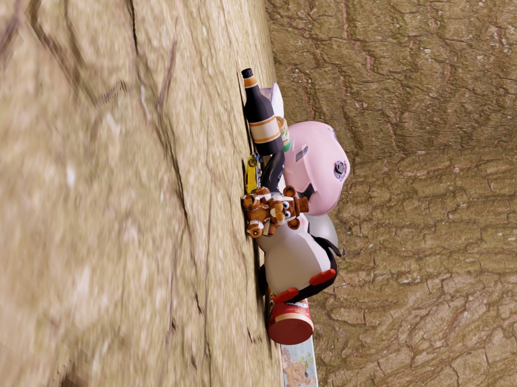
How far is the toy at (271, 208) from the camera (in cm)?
84.2
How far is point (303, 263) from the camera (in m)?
0.854
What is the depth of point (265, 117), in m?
1.004
